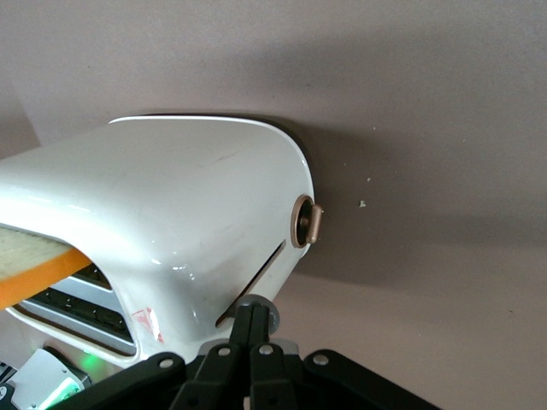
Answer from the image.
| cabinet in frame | 0 |
| round tan dial position in the image | [307, 222] |
| nearest to cam (the spot at pixel [151, 24]|the spot at pixel [500, 50]) | the spot at pixel [500, 50] |
| lens-to-spot at pixel [446, 192] distance | 9.1 inches |
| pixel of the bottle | not in view |
